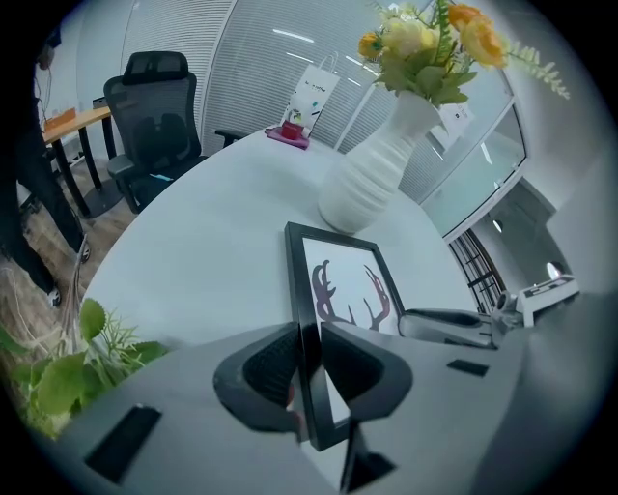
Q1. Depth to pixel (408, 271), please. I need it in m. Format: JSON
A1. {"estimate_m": 0.25}

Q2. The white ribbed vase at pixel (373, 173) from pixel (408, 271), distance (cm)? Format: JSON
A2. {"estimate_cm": 20}

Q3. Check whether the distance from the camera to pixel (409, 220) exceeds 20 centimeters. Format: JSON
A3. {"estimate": true}

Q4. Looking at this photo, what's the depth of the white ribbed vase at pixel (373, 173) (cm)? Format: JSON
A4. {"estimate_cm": 14}

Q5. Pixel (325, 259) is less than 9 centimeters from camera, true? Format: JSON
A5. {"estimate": false}

